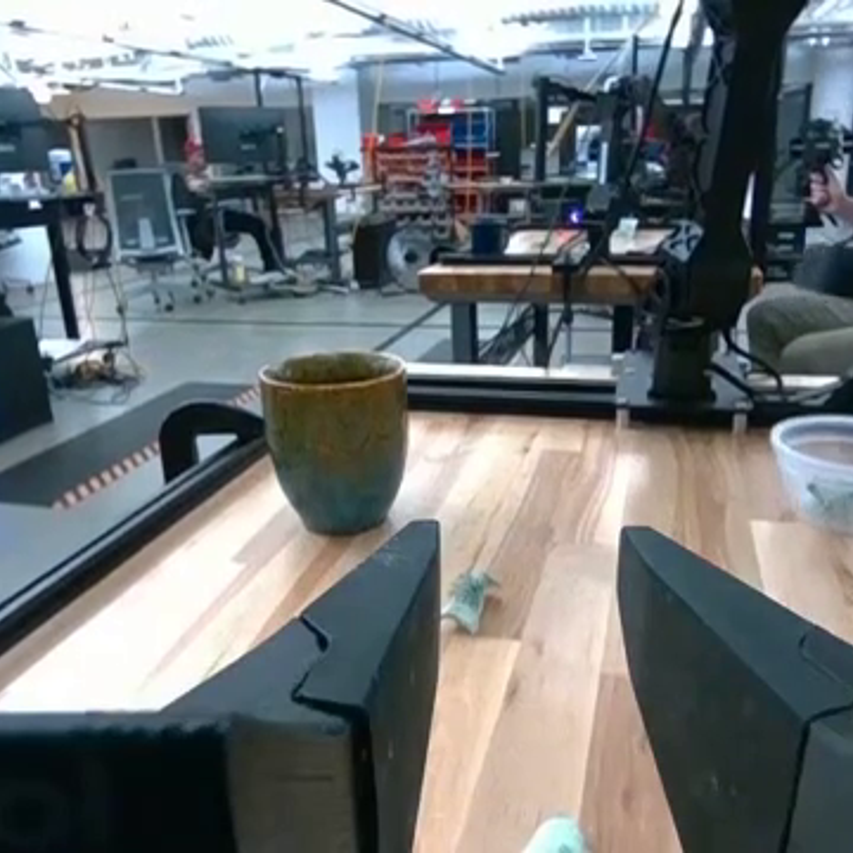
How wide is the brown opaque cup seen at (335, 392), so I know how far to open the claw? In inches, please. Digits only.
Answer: 3.7
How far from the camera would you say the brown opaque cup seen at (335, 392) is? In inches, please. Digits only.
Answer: 19.5
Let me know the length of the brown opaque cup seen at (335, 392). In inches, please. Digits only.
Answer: 5.2
